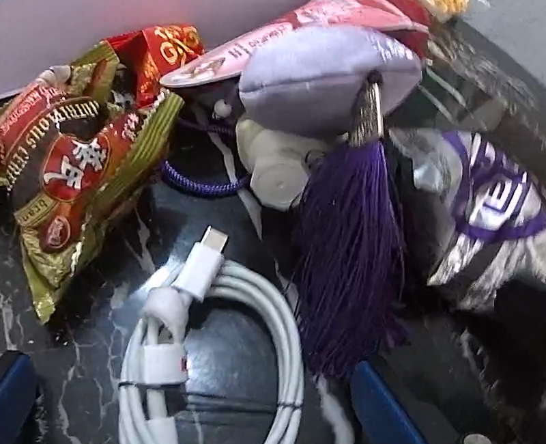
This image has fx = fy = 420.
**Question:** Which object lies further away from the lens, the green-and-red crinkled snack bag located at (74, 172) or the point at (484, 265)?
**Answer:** The point at (484, 265).

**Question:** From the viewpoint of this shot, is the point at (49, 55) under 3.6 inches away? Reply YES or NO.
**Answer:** NO.

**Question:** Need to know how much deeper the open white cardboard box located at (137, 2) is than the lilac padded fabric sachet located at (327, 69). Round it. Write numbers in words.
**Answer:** Three inches.

